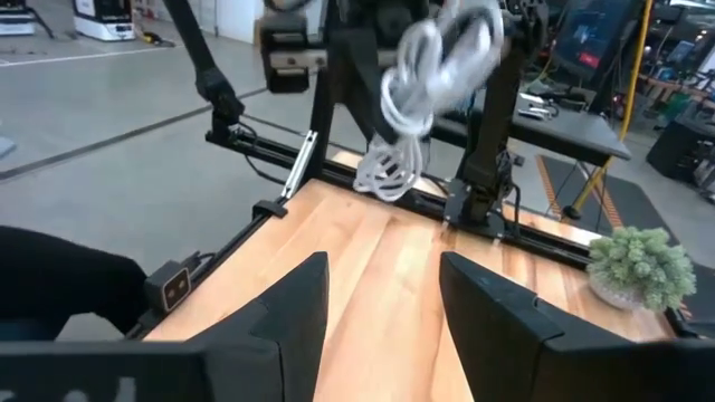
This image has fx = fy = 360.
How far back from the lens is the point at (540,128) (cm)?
102.9 cm
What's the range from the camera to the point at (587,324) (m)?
0.063 m
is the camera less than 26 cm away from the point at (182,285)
no
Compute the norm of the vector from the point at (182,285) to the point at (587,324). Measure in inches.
19.0 in
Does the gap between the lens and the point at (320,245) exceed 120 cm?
no
